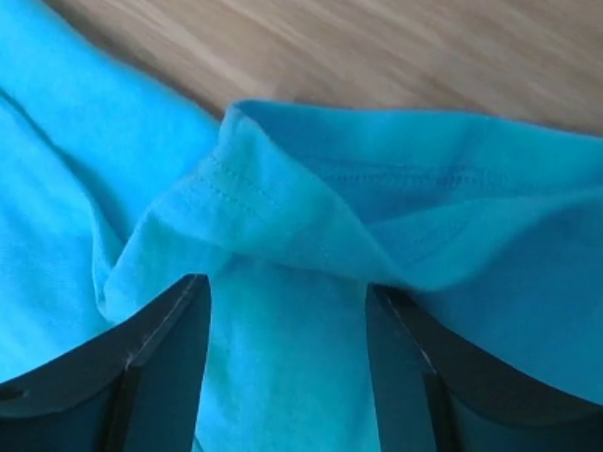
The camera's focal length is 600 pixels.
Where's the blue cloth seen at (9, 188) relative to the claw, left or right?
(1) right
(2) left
2
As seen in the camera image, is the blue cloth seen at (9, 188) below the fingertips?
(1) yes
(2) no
2
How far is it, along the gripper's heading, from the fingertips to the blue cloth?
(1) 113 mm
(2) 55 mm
2
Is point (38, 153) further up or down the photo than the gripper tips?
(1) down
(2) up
2
